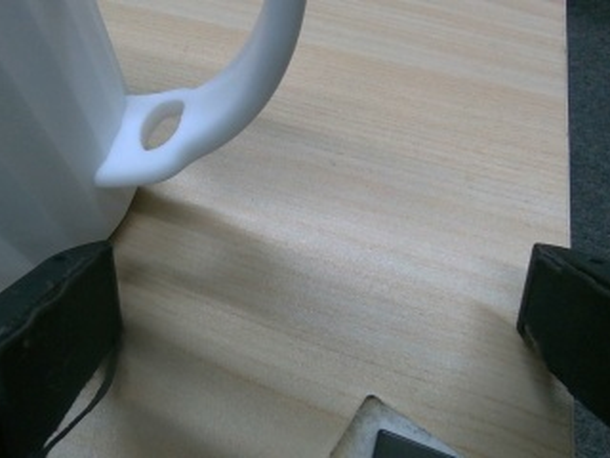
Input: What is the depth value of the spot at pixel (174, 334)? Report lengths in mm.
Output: ~94 millimetres
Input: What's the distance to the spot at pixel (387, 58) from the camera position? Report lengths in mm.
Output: ~150 millimetres
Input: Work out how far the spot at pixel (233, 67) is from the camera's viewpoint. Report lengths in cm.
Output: ~8.0 centimetres
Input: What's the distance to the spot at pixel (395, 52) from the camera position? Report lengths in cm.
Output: ~15.2 centimetres
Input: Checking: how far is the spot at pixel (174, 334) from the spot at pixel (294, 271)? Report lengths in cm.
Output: ~3.2 centimetres
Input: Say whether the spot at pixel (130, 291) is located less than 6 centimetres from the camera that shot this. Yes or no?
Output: no
